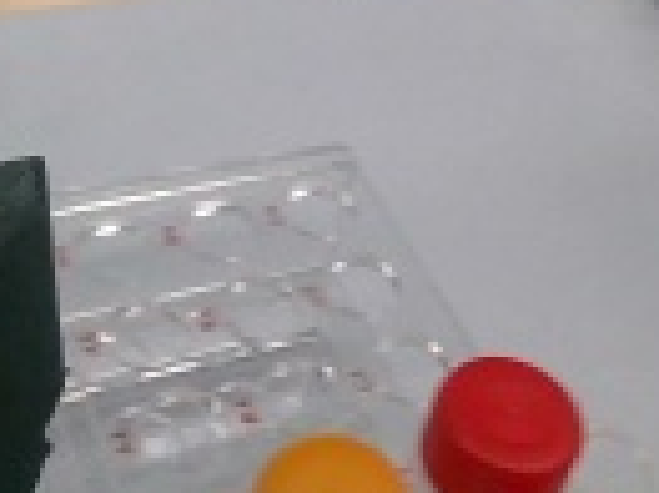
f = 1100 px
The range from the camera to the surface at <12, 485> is 9 cm.
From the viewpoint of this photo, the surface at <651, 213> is 38 cm away.
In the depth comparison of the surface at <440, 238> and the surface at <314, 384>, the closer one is the surface at <314, 384>.
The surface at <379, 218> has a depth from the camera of 25 cm.
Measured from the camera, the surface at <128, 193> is 25 cm away.
